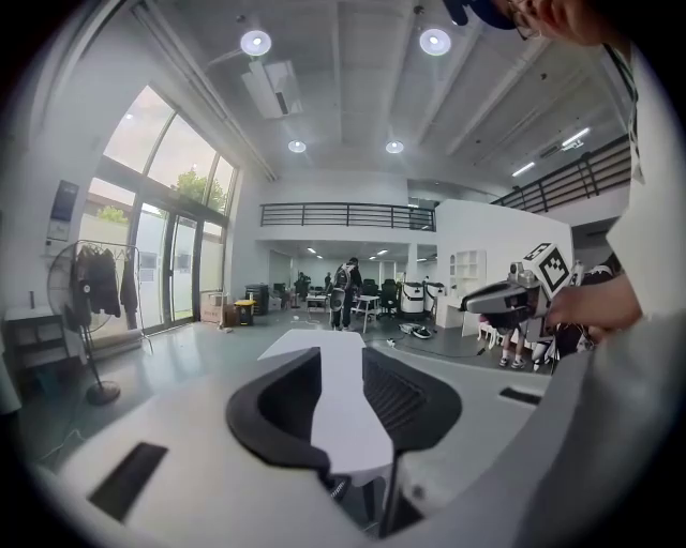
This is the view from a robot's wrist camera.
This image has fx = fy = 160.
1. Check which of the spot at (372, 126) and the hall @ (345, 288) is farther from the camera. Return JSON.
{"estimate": "spot at (372, 126)"}
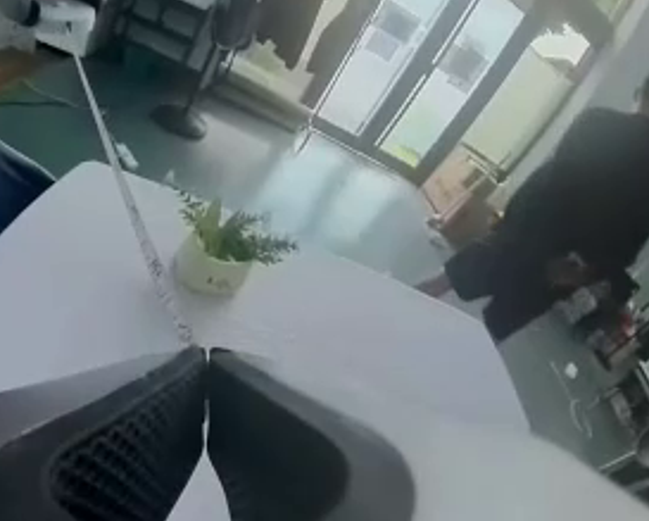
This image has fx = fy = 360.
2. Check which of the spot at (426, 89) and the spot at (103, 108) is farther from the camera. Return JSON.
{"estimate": "spot at (426, 89)"}
